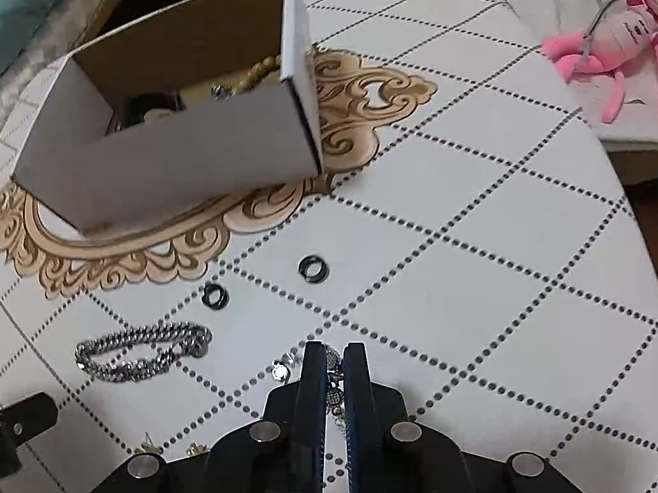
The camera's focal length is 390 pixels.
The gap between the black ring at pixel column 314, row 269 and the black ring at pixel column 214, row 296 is 39 mm.
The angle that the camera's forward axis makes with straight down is 27°.
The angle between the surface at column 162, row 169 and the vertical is 0°.
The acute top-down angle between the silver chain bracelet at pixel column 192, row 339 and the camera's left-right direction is 10°.
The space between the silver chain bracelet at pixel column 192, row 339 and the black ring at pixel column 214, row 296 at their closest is 10 mm.
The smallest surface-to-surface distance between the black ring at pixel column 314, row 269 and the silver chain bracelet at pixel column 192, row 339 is 54 mm.
